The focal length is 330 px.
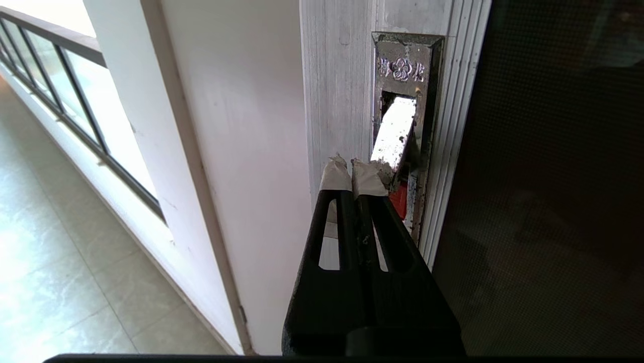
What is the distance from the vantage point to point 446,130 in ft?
0.458

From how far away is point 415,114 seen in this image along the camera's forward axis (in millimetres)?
137

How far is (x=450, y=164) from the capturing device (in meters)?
0.147

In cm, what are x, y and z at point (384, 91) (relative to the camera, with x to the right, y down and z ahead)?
(2.7, -4.0, 14.1)

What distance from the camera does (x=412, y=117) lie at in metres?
0.138

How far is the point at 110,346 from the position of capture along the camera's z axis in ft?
5.053

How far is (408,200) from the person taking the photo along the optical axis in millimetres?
161

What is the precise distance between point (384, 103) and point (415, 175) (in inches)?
1.43

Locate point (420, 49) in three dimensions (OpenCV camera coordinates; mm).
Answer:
(38, -53, 127)

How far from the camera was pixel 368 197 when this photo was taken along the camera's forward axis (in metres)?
0.111

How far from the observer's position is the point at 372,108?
147 millimetres

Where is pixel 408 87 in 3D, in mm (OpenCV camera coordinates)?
(36, -40, 135)

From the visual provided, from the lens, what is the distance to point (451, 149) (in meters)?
0.144
